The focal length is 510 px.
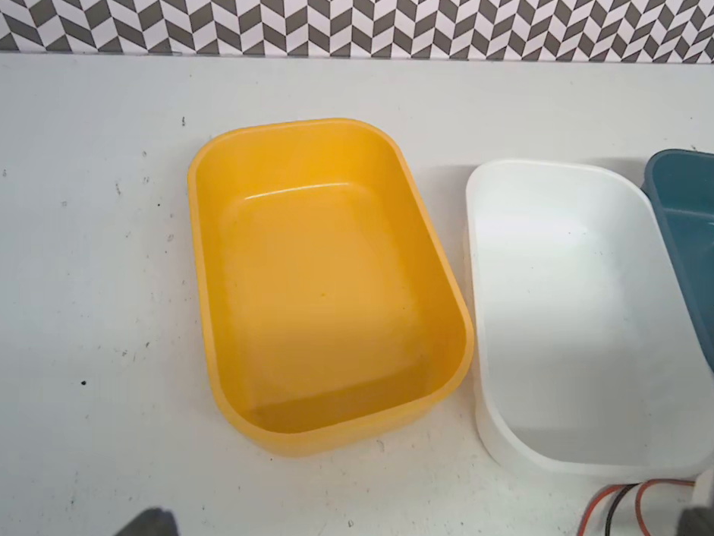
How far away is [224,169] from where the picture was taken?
1.442 feet

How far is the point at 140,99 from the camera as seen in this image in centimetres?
53.4

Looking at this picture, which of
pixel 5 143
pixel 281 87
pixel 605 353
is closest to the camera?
pixel 605 353

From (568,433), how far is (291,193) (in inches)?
11.58

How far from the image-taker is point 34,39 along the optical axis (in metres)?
0.574

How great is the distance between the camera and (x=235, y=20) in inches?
22.80

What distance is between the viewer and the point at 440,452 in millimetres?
356

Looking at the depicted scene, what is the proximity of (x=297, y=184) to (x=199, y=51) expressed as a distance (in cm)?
24.1

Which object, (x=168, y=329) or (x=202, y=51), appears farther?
(x=202, y=51)

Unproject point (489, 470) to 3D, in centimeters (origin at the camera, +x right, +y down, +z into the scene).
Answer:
(9.4, 13.1, 35.2)

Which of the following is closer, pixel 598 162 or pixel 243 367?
pixel 243 367

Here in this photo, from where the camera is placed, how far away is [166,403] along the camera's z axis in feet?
1.185

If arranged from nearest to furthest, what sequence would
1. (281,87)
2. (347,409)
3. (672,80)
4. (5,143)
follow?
(347,409) → (5,143) → (281,87) → (672,80)

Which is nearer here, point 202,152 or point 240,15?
point 202,152

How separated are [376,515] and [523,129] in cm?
41.1

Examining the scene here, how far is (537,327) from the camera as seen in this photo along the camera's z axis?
420 millimetres

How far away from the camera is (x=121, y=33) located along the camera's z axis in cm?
57.7

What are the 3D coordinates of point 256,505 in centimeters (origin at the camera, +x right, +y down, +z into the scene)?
(-5.9, 13.6, 32.8)

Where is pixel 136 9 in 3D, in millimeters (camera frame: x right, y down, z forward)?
(-226, -255, 561)

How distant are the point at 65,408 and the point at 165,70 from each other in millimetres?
344

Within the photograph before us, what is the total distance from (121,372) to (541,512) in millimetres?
297

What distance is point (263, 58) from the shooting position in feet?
1.912

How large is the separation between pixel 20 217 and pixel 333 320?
10.44 inches
